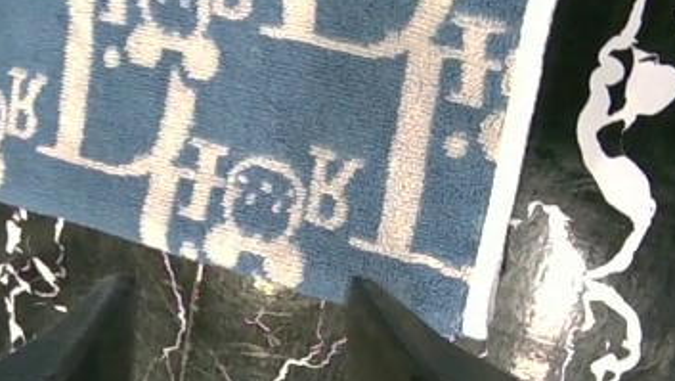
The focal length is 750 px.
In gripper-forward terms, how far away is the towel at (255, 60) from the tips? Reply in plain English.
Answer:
The forward distance from the fingertips along the approach axis to the towel at (255, 60) is 9.0 centimeters.
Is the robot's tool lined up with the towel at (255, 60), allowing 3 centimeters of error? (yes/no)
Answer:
yes
